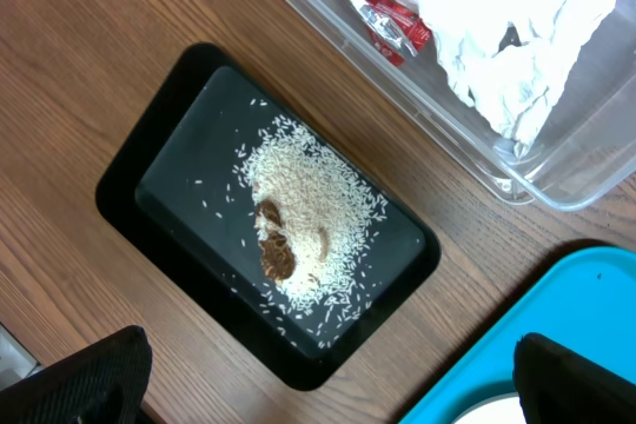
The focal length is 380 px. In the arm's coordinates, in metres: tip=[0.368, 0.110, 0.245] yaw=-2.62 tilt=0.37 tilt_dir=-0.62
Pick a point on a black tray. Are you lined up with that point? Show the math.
Black tray: pixel (161, 193)
Spot straight below the gripper: (379, 220)
Offset right in the picture ≈ -0.212 m
Offset up in the picture ≈ 0.019 m
Picture right, in the arm's axes = (cos(yaw), sin(yaw)) = (cos(-2.62), sin(-2.62)) = (-0.867, -0.498)
Picture up, in the arm's axes = (-sin(yaw), cos(yaw)) = (0.498, -0.867)
Move = offset right × picture right + offset up × picture up = -0.212 × (-0.867, -0.498) + 0.019 × (0.498, -0.867) = (0.193, 0.089) m
Goal = tip + move = (0.368, 0.110) + (0.193, 0.089) = (0.561, 0.199) m
Distance to move = √(0.193² + 0.089²) = 0.213 m
Lined up (within 0.02 m)? 0.213 ≥ 0.02, so no
